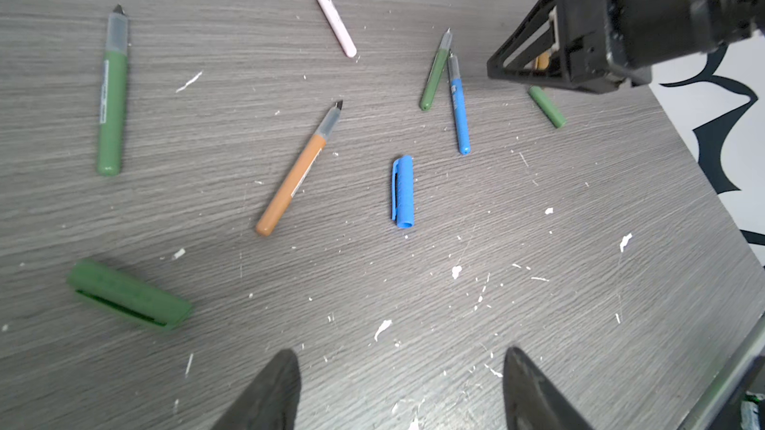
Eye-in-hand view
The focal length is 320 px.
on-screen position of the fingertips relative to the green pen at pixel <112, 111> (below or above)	below
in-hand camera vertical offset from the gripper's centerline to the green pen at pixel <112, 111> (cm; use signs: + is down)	-3.8
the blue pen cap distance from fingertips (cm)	18.2
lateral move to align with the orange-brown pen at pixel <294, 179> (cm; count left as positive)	7.0
